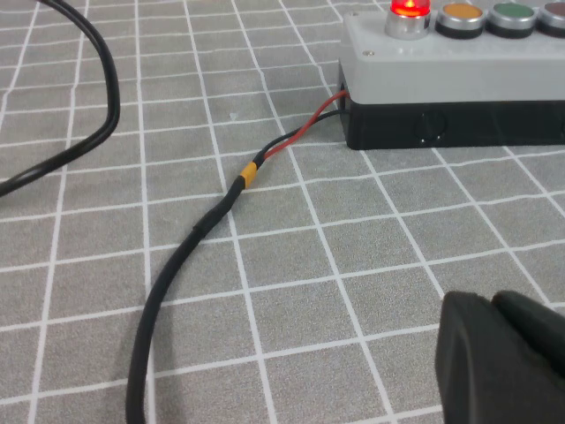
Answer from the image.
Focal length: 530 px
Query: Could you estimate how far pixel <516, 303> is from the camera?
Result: About 4.2 inches.
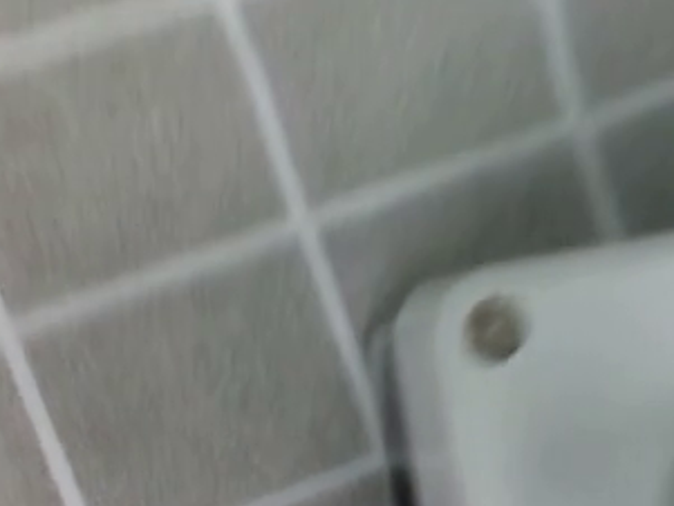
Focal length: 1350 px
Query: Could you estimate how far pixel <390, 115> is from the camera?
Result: About 8.3 inches.
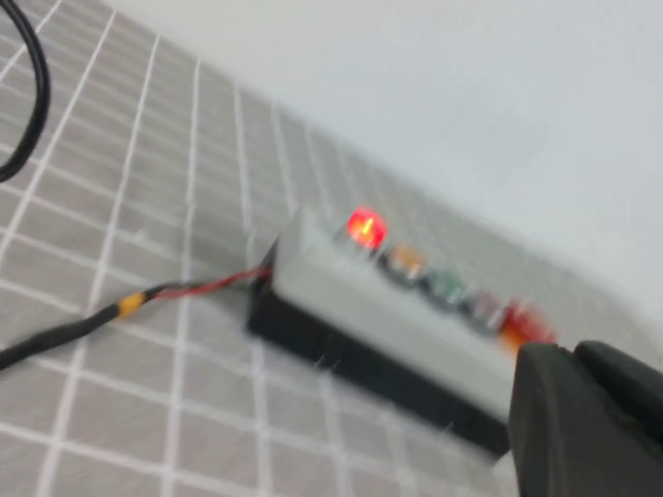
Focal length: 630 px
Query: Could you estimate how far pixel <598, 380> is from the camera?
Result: About 3.9 inches.
